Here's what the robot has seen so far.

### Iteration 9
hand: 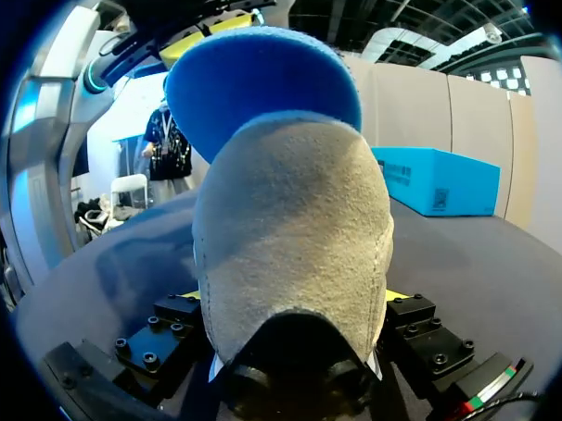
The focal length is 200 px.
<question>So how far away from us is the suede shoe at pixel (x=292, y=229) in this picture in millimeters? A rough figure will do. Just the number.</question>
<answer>59</answer>
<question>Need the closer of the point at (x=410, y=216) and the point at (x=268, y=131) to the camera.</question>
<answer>point at (x=268, y=131)</answer>
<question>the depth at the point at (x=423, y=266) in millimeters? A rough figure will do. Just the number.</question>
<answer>169</answer>

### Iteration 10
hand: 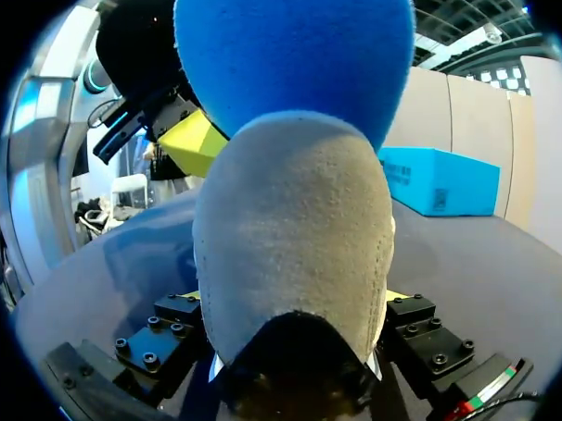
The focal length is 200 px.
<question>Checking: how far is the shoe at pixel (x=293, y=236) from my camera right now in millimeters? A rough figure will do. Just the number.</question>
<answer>52</answer>
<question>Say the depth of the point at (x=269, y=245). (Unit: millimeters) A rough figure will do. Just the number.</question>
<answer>52</answer>
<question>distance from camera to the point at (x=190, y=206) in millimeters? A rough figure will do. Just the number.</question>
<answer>423</answer>
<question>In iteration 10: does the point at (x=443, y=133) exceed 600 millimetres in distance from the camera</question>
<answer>Yes.</answer>
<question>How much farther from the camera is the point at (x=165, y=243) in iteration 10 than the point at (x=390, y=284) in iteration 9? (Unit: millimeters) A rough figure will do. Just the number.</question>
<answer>90</answer>
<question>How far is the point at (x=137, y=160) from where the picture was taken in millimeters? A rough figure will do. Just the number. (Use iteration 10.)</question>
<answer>1628</answer>
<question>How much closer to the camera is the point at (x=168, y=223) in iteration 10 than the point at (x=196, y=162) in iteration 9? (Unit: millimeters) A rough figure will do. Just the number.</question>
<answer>1616</answer>
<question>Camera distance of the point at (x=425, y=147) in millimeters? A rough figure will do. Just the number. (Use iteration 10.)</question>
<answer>1426</answer>
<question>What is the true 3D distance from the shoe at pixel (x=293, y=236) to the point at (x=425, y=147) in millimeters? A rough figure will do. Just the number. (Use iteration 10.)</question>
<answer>2039</answer>
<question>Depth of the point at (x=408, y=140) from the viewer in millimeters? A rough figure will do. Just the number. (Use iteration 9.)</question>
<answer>1488</answer>
